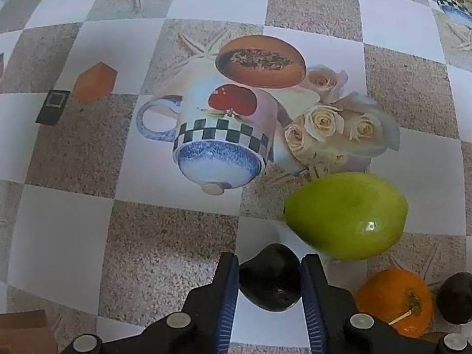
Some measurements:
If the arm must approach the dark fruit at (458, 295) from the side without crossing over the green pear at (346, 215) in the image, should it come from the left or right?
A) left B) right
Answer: B
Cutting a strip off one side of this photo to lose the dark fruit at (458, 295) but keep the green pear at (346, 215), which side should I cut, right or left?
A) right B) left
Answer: A
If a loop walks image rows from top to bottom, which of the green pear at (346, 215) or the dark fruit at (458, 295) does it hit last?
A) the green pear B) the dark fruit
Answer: B
